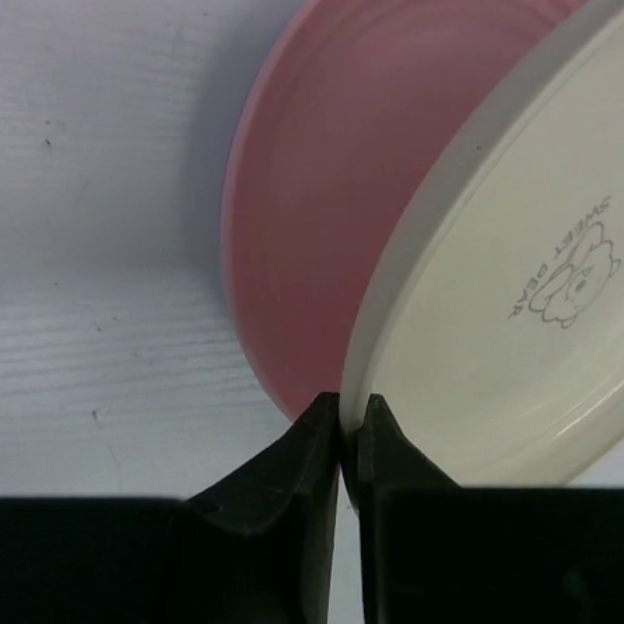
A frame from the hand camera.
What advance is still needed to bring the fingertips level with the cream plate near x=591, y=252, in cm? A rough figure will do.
About 5 cm.

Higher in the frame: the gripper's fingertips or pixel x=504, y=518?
The gripper's fingertips.

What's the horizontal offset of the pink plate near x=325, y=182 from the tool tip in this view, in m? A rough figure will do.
0.01 m to the left.

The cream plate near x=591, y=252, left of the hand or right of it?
Right.

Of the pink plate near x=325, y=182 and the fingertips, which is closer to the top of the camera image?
The pink plate near x=325, y=182.

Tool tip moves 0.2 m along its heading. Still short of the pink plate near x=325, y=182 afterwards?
No.

